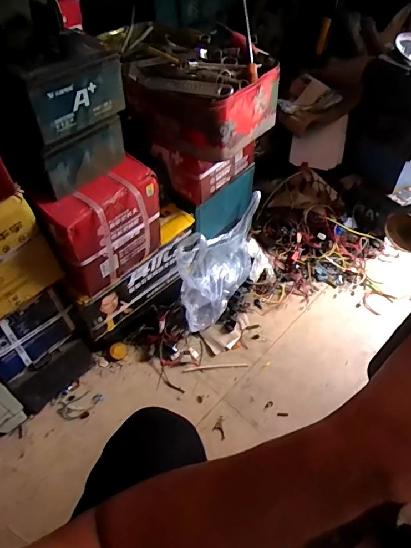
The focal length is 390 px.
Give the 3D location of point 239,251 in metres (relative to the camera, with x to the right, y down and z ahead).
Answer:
(0.094, -0.062, 1.075)

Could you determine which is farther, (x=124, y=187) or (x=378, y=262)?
(x=378, y=262)

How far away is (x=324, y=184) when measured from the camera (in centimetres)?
122.3

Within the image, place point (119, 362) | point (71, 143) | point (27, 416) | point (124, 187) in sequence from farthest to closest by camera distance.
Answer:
point (119, 362)
point (27, 416)
point (124, 187)
point (71, 143)

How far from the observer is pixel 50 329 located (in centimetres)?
82.6

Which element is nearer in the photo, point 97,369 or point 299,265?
point 97,369

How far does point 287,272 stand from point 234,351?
30.0 cm

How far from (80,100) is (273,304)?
2.411 ft

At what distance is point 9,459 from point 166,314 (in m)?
0.46

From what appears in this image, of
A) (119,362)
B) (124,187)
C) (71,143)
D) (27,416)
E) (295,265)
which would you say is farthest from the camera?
(295,265)

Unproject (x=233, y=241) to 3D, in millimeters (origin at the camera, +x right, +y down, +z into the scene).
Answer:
(77, -87, 1054)

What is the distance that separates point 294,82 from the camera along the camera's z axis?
4.542 feet

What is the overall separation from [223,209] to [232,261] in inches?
5.57

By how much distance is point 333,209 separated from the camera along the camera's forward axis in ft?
3.99

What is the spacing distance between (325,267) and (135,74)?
0.73 meters

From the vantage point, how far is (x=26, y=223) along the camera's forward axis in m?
0.62

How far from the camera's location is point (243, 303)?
1.08m

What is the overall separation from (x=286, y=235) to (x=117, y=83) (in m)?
0.71

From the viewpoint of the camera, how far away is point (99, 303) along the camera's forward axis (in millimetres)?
849

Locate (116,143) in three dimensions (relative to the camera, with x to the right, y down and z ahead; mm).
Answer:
(-153, -227, 681)

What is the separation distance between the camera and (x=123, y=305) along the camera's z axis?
0.92 metres

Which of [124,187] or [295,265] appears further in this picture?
[295,265]

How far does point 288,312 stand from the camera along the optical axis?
1.09 metres
